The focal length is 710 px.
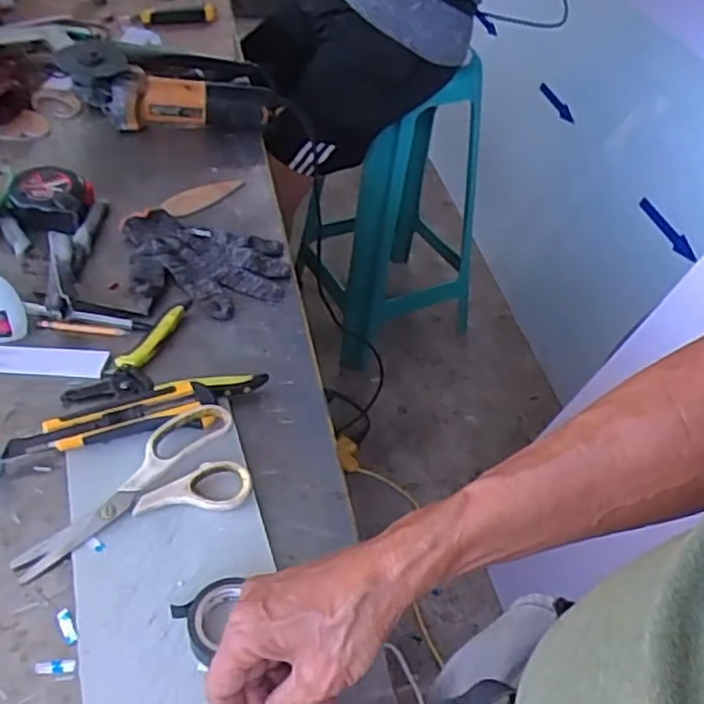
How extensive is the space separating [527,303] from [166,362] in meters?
1.446

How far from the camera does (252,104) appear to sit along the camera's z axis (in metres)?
0.983

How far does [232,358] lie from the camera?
0.675m

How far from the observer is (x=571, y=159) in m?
1.865

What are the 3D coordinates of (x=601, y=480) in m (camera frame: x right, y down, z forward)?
(0.131, 0.068, 0.370)

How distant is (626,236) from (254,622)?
1750 millimetres

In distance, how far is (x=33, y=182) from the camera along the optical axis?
2.557 ft

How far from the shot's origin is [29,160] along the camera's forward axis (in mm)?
912

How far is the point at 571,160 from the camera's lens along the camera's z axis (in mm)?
1867

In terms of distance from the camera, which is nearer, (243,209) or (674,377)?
(674,377)

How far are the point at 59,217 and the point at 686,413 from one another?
0.660m

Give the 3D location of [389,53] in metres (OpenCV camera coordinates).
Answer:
(0.065, -0.517, 1.222)

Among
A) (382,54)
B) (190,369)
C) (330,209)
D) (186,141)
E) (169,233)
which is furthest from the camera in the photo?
(330,209)

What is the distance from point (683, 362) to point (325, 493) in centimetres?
30.1

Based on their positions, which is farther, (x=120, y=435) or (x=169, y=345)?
(x=169, y=345)

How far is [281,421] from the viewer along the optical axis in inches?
24.60

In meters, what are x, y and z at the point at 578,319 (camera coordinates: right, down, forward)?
(0.619, -0.088, 1.924)

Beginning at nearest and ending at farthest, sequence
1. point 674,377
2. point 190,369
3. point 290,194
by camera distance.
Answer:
point 674,377
point 190,369
point 290,194

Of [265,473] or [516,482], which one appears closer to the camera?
[516,482]

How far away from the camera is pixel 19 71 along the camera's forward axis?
1.017m

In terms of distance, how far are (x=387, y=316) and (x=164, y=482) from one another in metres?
1.276

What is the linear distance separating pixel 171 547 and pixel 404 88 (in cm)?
99.8

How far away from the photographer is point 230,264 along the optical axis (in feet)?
2.508
